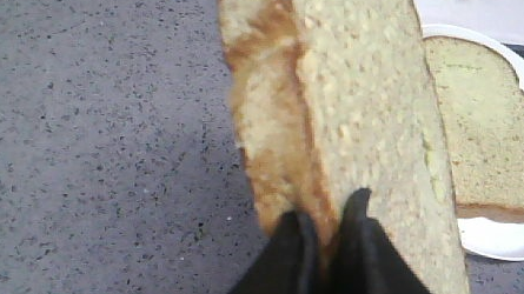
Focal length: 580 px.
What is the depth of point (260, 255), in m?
0.101
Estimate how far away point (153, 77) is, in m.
0.346
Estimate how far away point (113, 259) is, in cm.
28.7
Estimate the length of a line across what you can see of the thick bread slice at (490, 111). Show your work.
True span ≈ 13.7 cm
Opposite edges: (478, 43), (512, 221)
Span in the image = √((512 − 478)² + (221 − 43)²) = 181 px
